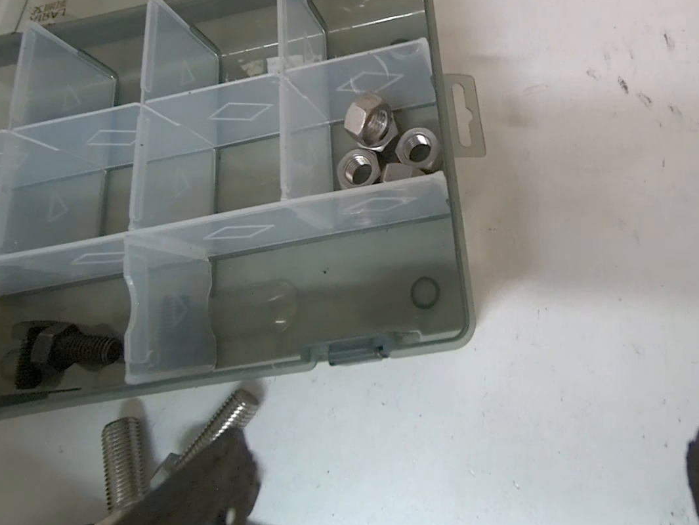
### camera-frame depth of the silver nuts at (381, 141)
Its depth is about 9.6 inches.

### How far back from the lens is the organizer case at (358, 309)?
9.6 inches, roughly.

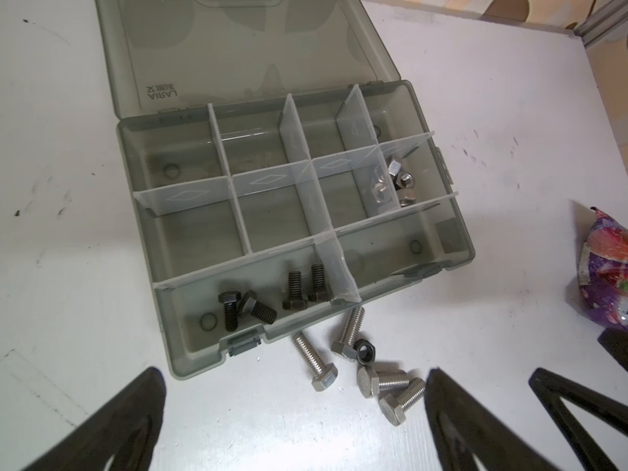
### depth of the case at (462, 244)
Its depth is about 11.4 inches.

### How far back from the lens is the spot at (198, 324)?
9.2 inches, roughly.

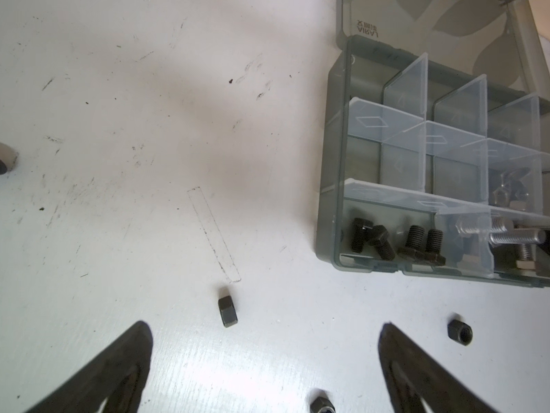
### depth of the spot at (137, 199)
Its depth is about 7.7 inches.

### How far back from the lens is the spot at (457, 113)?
10.4 inches, roughly.

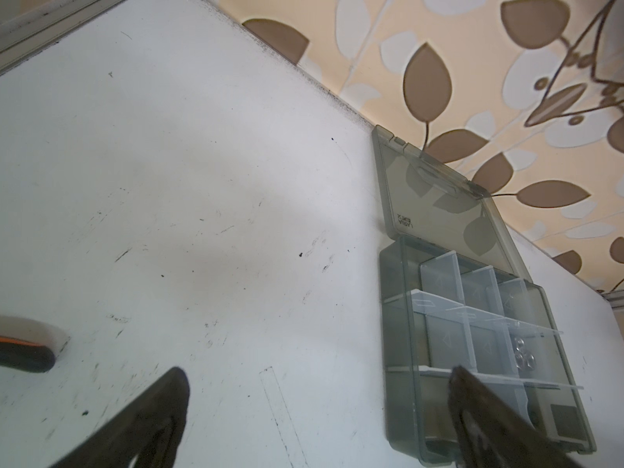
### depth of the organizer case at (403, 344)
Its depth is about 10.0 inches.

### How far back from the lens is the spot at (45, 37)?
9.7 inches, roughly.

